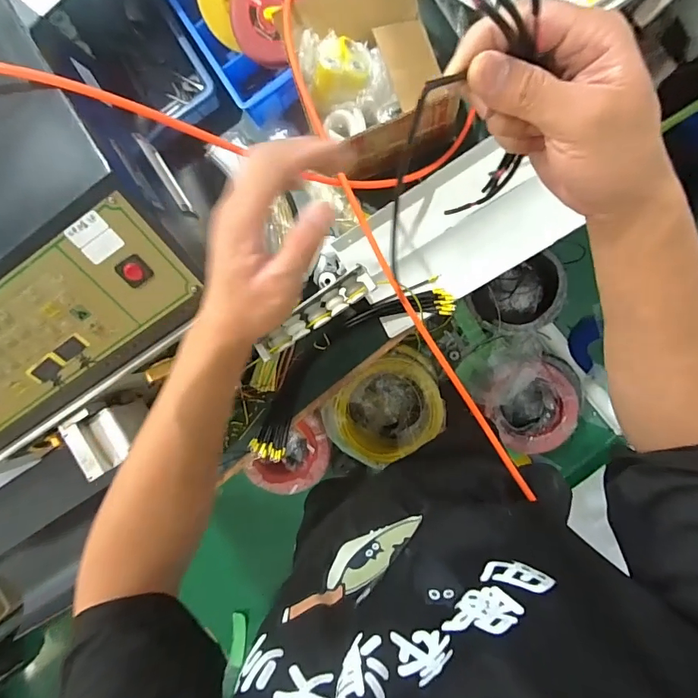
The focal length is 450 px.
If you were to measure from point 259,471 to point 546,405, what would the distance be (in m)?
0.95

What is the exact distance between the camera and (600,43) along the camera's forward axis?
0.22 meters

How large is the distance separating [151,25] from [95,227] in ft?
1.82

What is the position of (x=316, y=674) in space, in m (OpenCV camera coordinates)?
(-0.022, 0.217, 0.298)

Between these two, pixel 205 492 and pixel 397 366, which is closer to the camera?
pixel 205 492

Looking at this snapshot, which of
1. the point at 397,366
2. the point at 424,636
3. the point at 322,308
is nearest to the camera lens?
the point at 424,636

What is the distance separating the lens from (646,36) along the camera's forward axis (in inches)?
21.44

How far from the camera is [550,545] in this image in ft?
1.15

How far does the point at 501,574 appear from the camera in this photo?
0.32 m

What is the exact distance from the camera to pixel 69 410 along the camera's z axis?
532mm

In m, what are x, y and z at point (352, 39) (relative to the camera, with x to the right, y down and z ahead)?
(0.005, -0.420, 0.605)

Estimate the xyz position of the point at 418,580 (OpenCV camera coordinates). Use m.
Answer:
(0.053, 0.177, 0.340)

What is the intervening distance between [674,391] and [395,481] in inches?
12.96

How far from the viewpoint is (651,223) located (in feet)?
0.86

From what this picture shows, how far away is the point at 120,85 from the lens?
31.38 inches

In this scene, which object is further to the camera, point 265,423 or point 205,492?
point 265,423

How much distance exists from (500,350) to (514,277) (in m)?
0.23

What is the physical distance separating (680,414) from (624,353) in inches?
2.28

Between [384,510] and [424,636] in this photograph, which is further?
[384,510]

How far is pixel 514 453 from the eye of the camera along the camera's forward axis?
1326mm

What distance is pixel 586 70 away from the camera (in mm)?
227

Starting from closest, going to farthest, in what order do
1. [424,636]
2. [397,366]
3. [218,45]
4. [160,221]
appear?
[424,636]
[160,221]
[218,45]
[397,366]

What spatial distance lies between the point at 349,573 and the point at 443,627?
0.11 m
